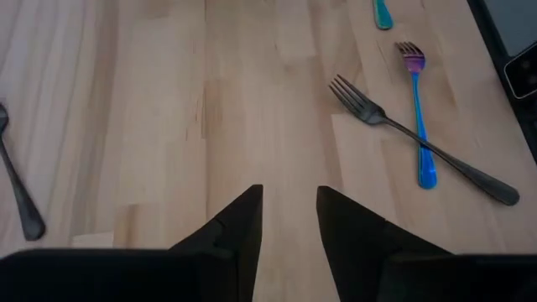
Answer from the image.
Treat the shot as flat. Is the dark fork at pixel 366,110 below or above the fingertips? The dark fork at pixel 366,110 appears above the fingertips in the shot.
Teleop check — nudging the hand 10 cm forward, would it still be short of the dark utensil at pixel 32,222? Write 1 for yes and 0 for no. 1
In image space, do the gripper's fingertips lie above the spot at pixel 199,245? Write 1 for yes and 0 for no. 1.
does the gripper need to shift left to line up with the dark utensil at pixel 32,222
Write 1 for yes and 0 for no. 1
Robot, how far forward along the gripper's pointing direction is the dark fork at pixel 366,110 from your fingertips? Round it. It's 19 cm.
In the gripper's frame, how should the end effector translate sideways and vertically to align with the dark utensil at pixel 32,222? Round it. It's 25 cm left and 10 cm down in the gripper's frame.
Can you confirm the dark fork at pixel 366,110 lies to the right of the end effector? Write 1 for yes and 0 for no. 1
